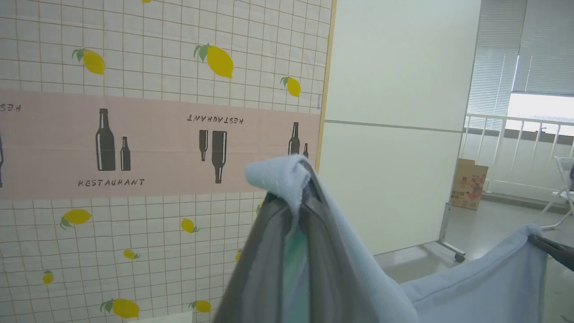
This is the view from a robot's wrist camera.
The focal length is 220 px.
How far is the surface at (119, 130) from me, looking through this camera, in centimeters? I'd say 61.4 cm.
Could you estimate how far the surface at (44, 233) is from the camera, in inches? It's roughly 23.4 in from the lens.
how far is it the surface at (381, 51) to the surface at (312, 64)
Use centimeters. Around 53.6 cm.
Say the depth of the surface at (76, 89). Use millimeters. Approximately 558 mm.
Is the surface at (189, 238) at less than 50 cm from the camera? no
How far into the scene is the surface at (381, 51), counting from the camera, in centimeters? That's 111.0 cm.
